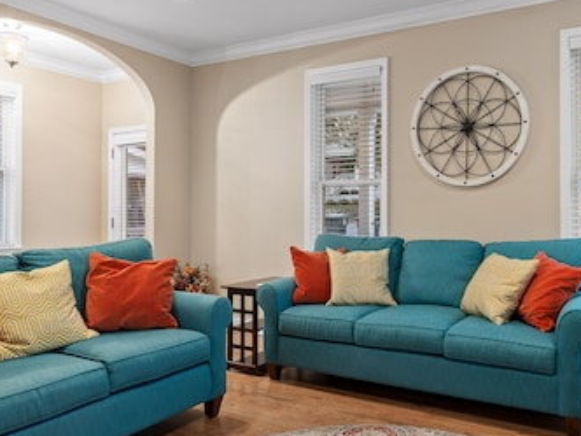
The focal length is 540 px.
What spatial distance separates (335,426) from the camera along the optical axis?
2956mm

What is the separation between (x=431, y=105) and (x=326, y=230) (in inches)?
56.2

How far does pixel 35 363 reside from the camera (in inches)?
100

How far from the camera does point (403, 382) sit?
10.5 ft

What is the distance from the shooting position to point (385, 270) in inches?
148

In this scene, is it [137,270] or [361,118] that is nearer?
[137,270]

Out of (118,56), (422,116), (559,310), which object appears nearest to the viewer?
(559,310)

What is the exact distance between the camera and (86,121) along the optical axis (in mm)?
6496

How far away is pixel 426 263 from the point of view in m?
3.72

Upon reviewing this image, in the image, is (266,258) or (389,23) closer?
(389,23)

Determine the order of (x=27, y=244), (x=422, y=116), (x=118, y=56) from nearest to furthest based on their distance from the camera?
(x=422, y=116) → (x=118, y=56) → (x=27, y=244)

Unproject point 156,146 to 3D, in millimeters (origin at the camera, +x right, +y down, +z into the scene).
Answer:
(-1234, -682, 5328)

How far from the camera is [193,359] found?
9.81 ft

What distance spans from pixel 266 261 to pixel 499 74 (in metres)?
2.63

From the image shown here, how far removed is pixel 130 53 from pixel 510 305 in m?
3.92

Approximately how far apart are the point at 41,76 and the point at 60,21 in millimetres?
1757

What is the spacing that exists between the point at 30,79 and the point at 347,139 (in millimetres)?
3489

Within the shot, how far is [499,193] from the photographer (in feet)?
12.5

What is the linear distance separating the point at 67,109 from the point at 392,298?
441cm

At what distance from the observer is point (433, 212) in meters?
4.11

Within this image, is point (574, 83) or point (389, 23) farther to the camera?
point (389, 23)

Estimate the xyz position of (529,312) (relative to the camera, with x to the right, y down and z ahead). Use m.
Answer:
(1.36, 0.54, 2.92)

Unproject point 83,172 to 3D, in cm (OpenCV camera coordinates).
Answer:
(-229, -52, 647)
